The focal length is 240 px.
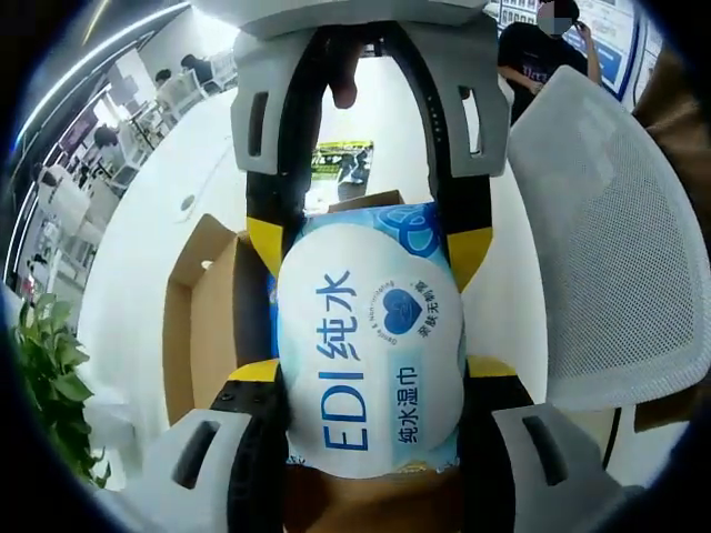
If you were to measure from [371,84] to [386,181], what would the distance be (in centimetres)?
37.1

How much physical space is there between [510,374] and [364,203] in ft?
0.535

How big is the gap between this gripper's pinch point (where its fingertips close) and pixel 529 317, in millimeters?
207

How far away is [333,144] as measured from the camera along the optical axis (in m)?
0.369

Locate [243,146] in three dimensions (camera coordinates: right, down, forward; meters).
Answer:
(-0.050, -0.046, 0.080)

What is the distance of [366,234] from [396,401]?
6.8 cm

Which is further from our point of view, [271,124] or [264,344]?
[264,344]

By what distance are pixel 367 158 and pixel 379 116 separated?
13.7cm

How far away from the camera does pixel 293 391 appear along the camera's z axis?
8.1 cm

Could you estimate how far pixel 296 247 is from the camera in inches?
4.05

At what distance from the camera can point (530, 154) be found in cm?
28.2

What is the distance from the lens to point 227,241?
0.200 m

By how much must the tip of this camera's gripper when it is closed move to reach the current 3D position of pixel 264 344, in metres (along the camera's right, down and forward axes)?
(-0.087, 0.027, 0.061)

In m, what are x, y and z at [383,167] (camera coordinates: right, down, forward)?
(0.026, -0.134, 0.331)

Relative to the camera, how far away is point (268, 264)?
0.370 ft

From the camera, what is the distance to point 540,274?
0.232 m

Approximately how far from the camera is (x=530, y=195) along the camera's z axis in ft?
0.939

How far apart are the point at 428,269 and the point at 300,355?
62mm

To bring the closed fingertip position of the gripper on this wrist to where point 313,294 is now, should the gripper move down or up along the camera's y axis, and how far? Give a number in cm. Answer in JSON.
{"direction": "up", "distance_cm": 3.5}

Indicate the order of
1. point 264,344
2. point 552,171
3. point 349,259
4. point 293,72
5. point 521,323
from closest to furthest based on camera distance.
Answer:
point 293,72, point 349,259, point 264,344, point 521,323, point 552,171

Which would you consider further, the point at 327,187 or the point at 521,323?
the point at 327,187

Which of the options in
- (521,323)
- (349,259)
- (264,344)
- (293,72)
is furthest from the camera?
(521,323)

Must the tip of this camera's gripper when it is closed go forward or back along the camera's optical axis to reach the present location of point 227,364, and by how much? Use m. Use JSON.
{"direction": "forward", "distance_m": 0.026}

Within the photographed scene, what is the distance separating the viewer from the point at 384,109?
1.353ft

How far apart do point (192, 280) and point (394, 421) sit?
28.9 cm

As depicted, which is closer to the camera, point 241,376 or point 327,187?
point 241,376

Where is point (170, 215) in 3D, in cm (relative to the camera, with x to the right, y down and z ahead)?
(-41.1, -8.8, 36.3)
